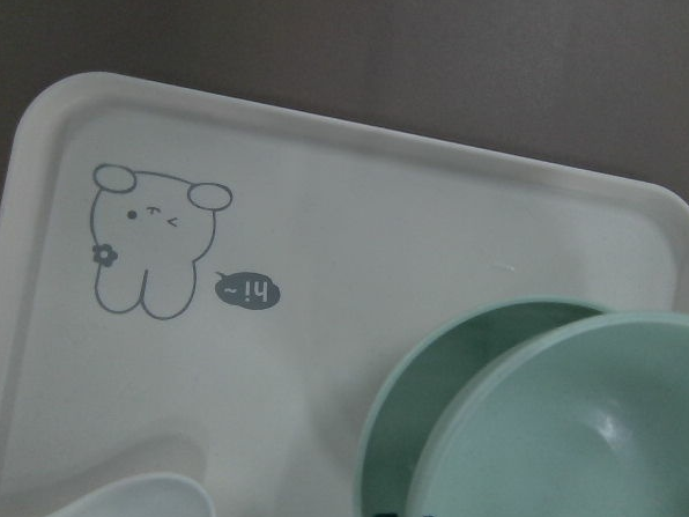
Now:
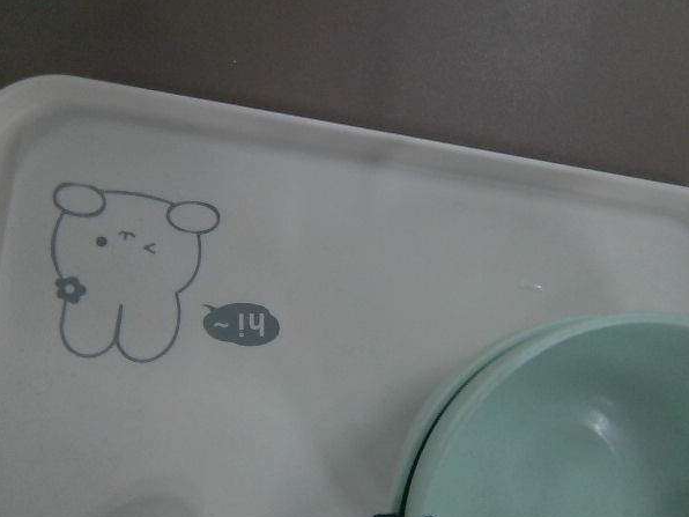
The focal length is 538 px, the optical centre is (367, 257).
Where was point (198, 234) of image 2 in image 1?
[213, 211]
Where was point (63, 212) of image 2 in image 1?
[100, 188]
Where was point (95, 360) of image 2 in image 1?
[123, 316]
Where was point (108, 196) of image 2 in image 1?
[138, 176]
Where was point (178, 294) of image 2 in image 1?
[195, 262]
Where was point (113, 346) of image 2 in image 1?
[139, 305]
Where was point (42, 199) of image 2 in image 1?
[84, 177]
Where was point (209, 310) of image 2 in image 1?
[221, 277]
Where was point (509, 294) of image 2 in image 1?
[484, 273]
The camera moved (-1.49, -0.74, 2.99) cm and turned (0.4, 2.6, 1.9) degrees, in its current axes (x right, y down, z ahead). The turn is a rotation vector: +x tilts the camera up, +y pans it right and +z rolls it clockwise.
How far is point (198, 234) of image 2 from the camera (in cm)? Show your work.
Match in image 1: (213, 211)
Lens distortion: small
With the camera's turn undone = (213, 211) rotated by (-0.4, -2.6, -1.9) degrees = (185, 220)
Parallax in y = 220 - 234 = -14 px
Pixels from centre = 220 - 257 = -37 px
Depth = (focal length * move down - pixels from centre * move ahead) / parallax = (538 * (-0.74) - (-37) * 2.99) / (-14) = (-398.12 - (-110.63)) / (-14) = -287.49 / (-14) = 20.5 cm
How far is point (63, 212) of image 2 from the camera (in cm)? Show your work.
Match in image 1: (100, 188)
Lens distortion: small
With the camera's turn undone = (100, 188) rotated by (-0.4, -2.6, -1.9) degrees = (67, 200)
Parallax in y = 200 - 212 = -12 px
Pixels from centre = 200 - 257 = -57 px
Depth = (focal length * move down - pixels from centre * move ahead) / parallax = (538 * (-0.74) - (-57) * 2.99) / (-12) = (-398.12 - (-170.43)) / (-12) = -227.69 / (-12) = 19.0 cm
